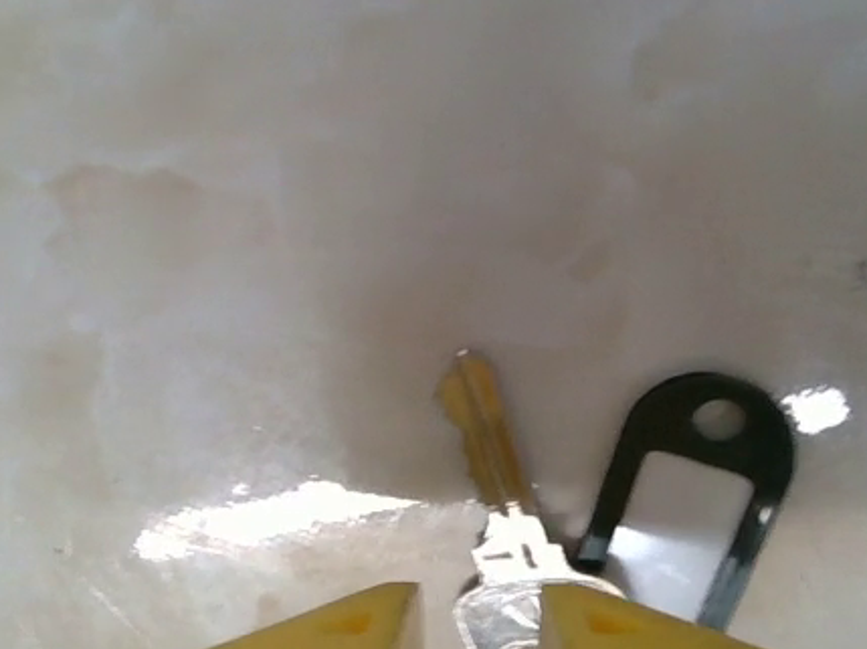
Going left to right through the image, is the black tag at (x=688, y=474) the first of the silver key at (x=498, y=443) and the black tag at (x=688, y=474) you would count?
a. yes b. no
b
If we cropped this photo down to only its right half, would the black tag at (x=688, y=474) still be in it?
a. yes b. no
a
